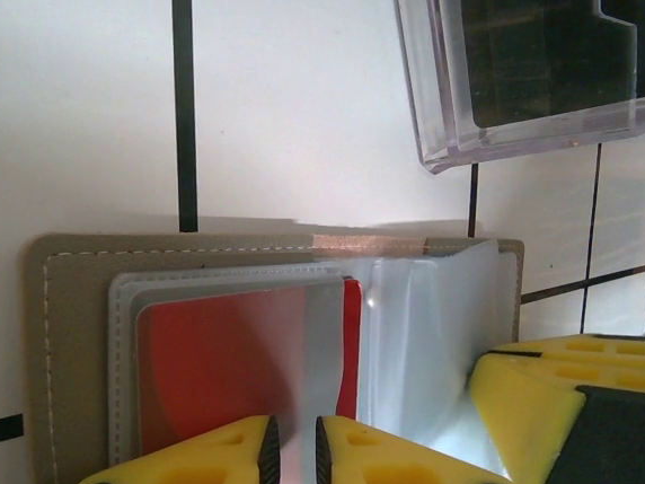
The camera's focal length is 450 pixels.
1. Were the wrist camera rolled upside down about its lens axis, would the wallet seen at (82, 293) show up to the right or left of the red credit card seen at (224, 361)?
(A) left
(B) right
(B) right
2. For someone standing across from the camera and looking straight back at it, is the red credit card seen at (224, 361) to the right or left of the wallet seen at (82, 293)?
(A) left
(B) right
(A) left
